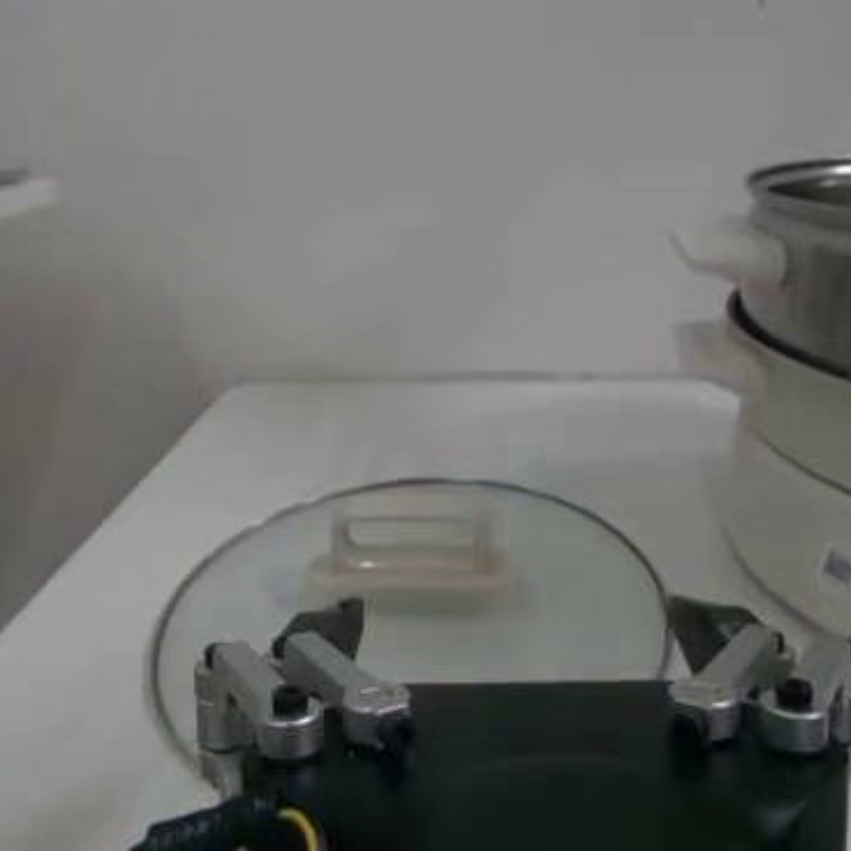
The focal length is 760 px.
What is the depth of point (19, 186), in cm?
55.6
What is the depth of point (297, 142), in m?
0.682
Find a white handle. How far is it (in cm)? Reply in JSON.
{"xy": [727, 248], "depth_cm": 37.8}
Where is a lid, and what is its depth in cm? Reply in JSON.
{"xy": [509, 593], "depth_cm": 44.7}
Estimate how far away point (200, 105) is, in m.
0.674
